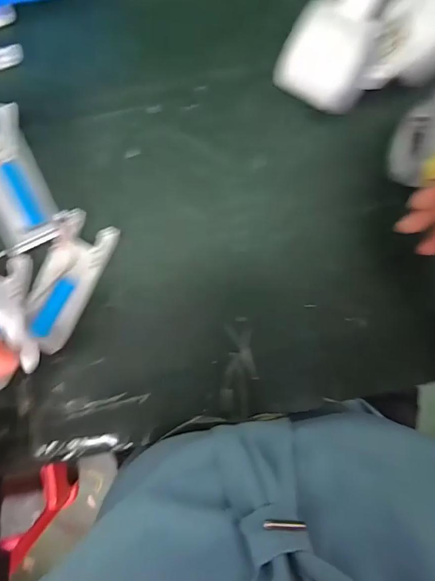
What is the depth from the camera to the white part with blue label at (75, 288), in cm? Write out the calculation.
Edges: (109, 226), (45, 353)
True size across the view: about 11.2 cm
Apparent size = sqrt((109 - 45)^2 + (353 - 226)^2) = 142 px
Focal length: about 400 px
Distance = focal length * true size / apparent size = 400 * 11.2 / 142 = 31.5 cm
